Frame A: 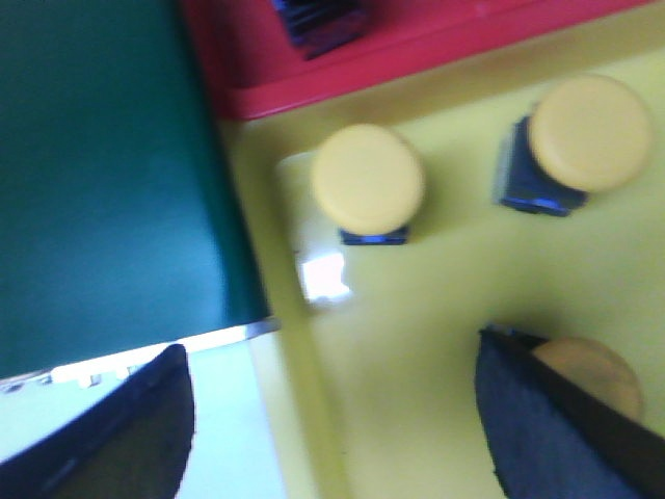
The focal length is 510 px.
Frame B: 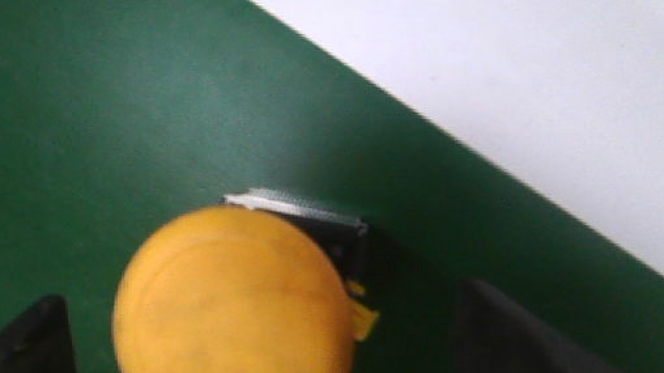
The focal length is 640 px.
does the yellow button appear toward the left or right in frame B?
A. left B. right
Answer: A
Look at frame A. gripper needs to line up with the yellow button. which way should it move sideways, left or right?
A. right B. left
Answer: A
